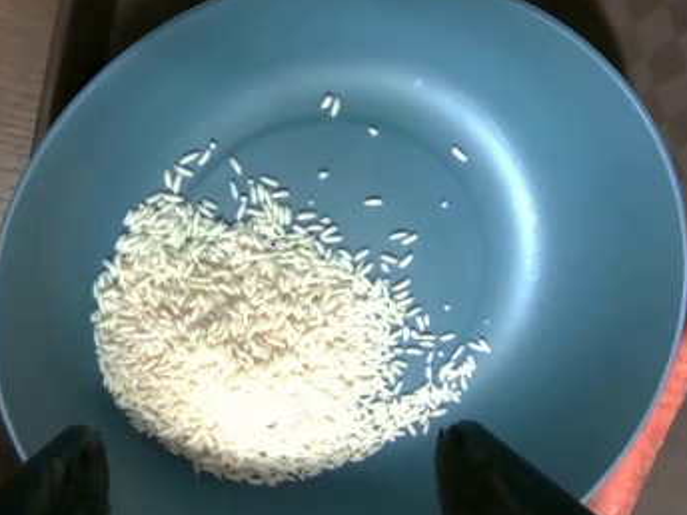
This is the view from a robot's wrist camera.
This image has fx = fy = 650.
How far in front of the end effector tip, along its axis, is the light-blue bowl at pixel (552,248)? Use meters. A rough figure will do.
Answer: 0.12 meters
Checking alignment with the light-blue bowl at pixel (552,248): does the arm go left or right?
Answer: right
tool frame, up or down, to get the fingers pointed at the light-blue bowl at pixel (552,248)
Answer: down
